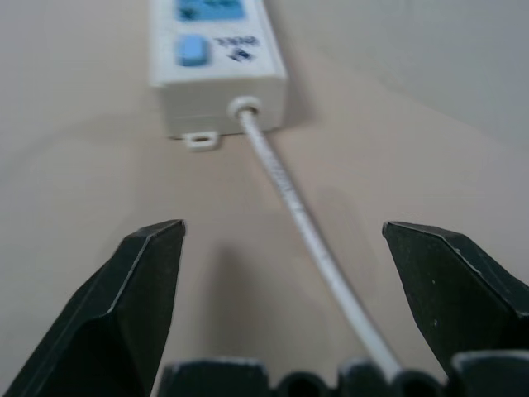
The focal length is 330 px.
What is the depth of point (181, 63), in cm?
13.7
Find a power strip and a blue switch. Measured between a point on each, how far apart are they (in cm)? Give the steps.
Power strip: at (217, 65), depth ≈ 13.9 cm
Blue switch: at (193, 47), depth ≈ 13.8 cm
Difference in the image plane ≈ 1.3 cm
Depth difference = 13.9 - 13.8 = 0.1 cm
Straight-line distance = √(difference in the image plane² + depth difference²) = √(1.3² + 0.1²) = 1.3 cm
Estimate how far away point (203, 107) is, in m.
0.146
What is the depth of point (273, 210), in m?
0.145
